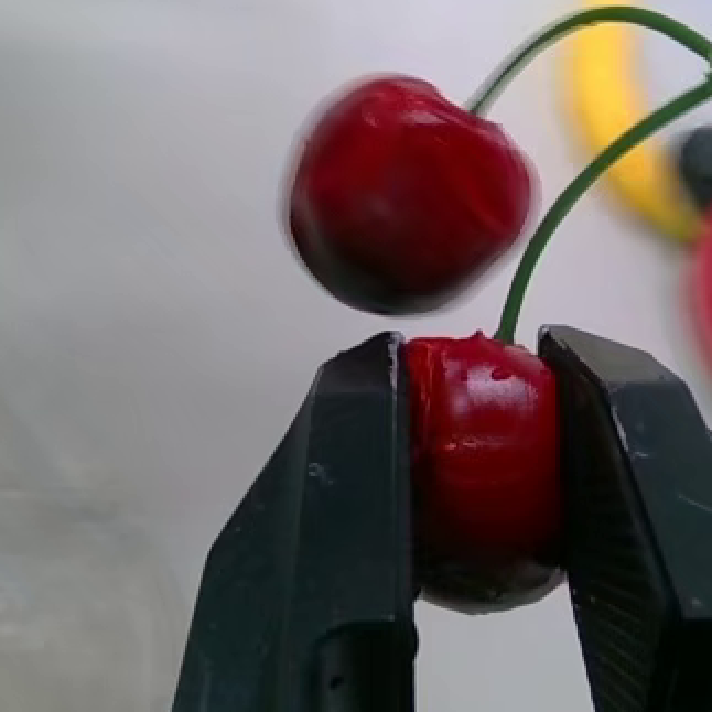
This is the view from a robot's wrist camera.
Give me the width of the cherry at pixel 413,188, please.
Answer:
0.9in
